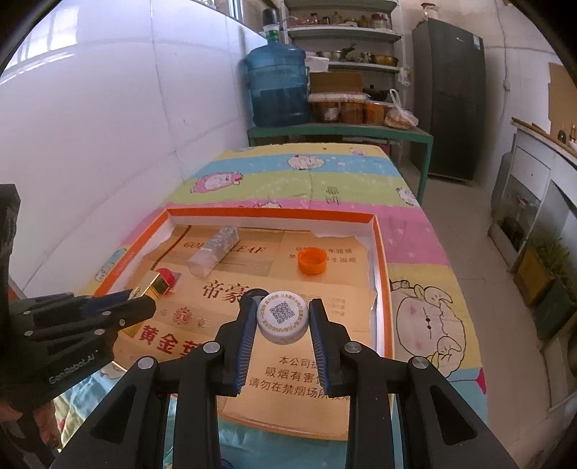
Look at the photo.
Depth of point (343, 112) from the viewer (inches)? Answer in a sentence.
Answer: Its depth is about 32.0 in.
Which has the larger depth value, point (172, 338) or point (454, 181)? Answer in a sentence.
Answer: Point (454, 181) lies farther out.
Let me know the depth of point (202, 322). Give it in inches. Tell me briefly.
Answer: About 7.4 in from the camera.
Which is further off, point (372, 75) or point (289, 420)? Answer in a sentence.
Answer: It's point (372, 75).
